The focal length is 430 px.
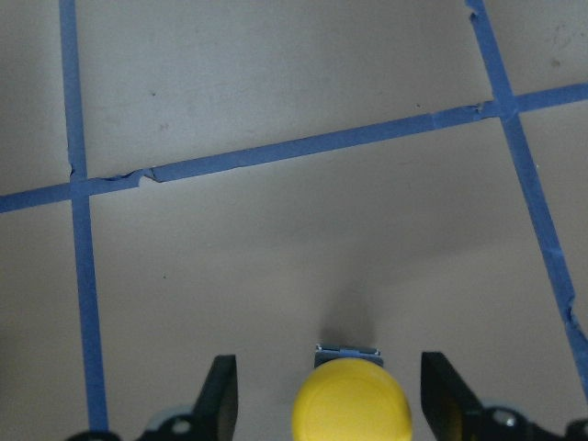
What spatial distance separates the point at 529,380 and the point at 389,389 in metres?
0.08

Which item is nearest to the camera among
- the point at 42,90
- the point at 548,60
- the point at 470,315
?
the point at 470,315

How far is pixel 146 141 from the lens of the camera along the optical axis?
9.72 inches

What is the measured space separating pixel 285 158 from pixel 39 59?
0.557 feet

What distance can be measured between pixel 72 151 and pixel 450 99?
0.22 meters

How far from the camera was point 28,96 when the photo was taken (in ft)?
0.85

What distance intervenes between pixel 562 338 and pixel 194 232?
19.2 cm

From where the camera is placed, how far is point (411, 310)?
0.702 ft

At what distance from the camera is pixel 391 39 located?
0.804 ft

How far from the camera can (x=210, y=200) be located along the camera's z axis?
23.6 cm

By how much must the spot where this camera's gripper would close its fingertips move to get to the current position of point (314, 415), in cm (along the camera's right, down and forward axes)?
(-0.4, 1.9, 0.9)

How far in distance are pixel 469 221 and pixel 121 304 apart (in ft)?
0.62

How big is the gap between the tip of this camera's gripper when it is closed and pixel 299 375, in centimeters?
5.7

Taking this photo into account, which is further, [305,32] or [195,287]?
[305,32]

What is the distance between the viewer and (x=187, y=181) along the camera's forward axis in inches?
9.44

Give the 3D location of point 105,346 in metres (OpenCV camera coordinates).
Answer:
(-0.100, 0.066, 0.225)

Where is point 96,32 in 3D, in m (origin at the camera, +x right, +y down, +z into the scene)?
(-0.124, -0.118, 0.265)

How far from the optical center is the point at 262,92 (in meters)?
0.25

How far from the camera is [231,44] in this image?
0.25 metres

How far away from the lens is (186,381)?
0.22 metres

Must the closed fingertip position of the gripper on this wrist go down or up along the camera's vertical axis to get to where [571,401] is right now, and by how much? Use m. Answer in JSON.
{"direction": "down", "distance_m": 0.026}

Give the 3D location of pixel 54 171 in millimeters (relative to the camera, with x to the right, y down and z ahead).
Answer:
(-140, -29, 248)

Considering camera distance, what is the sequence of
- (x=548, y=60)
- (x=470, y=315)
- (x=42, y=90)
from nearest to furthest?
1. (x=470, y=315)
2. (x=548, y=60)
3. (x=42, y=90)

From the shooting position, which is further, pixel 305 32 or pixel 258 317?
pixel 305 32

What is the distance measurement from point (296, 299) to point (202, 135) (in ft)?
0.35

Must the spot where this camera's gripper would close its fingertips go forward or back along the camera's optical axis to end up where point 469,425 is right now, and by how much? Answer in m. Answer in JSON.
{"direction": "back", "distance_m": 0.049}

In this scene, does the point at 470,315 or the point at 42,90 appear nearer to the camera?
the point at 470,315
